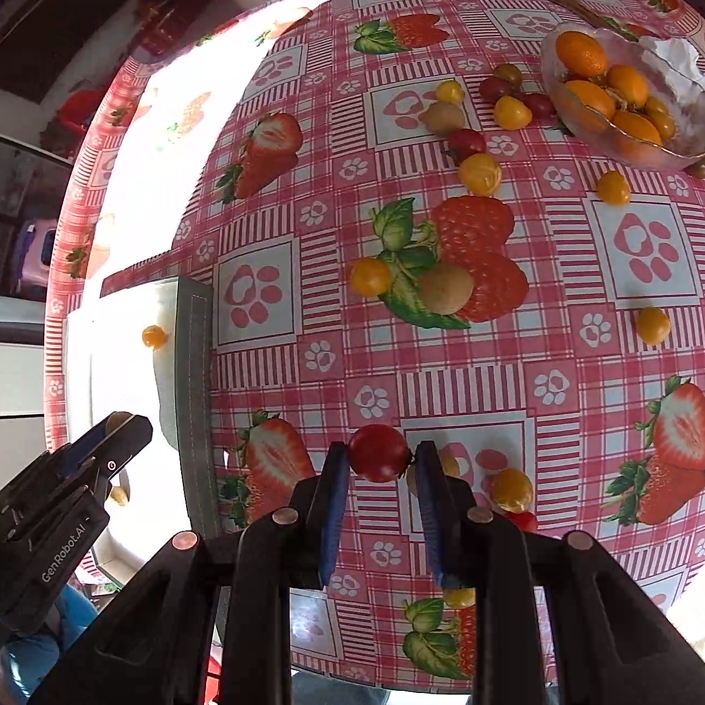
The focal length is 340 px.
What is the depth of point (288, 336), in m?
0.200
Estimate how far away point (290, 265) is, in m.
0.201
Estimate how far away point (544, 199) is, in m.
0.159
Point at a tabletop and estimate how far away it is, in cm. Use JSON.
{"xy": [553, 345], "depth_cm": 15.8}
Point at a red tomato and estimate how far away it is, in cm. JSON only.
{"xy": [378, 452], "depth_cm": 11.1}
